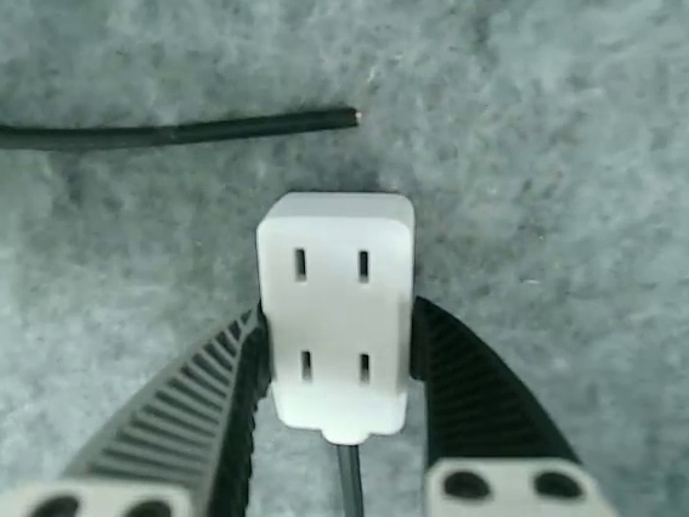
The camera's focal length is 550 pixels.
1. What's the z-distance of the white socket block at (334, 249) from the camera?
Its depth is about 10.5 centimeters.
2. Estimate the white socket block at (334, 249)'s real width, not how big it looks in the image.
About 2.9 centimeters.
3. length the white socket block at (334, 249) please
around 5.5 centimeters
